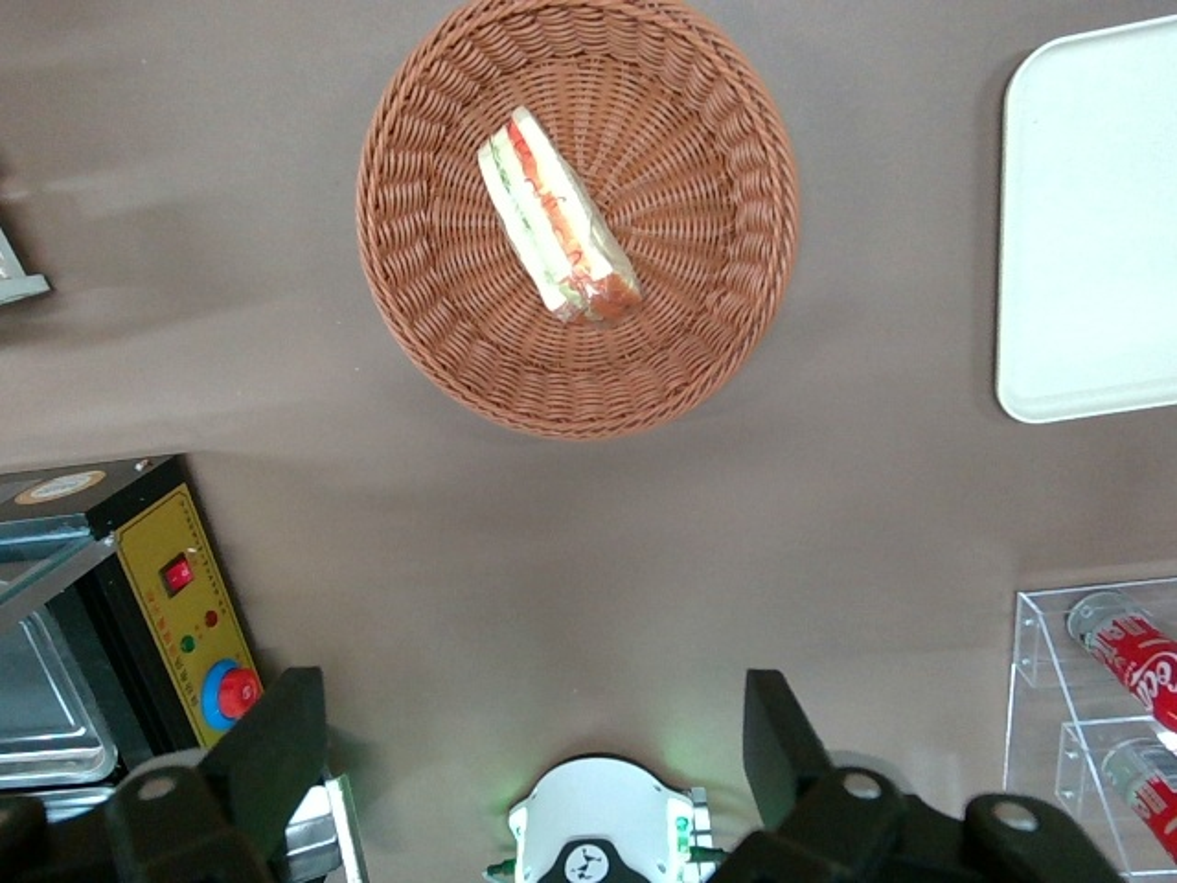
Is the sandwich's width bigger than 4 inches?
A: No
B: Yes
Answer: A
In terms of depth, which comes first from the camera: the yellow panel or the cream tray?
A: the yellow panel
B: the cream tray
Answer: B
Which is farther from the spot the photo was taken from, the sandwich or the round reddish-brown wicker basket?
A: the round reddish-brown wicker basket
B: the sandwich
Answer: A
